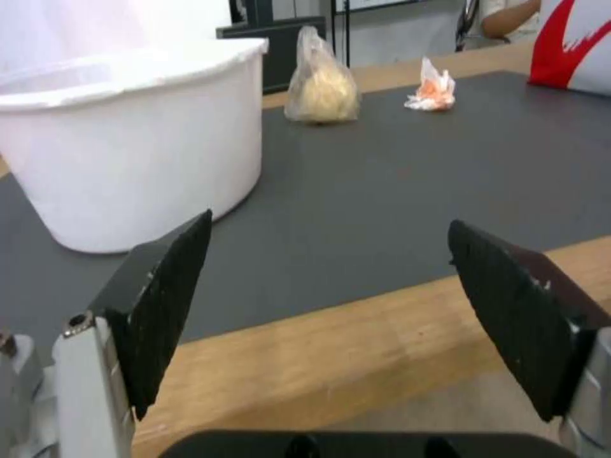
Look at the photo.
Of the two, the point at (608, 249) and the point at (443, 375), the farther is the point at (608, 249).
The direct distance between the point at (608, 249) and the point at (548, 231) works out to 0.029 metres.
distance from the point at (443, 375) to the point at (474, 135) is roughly 0.252 metres
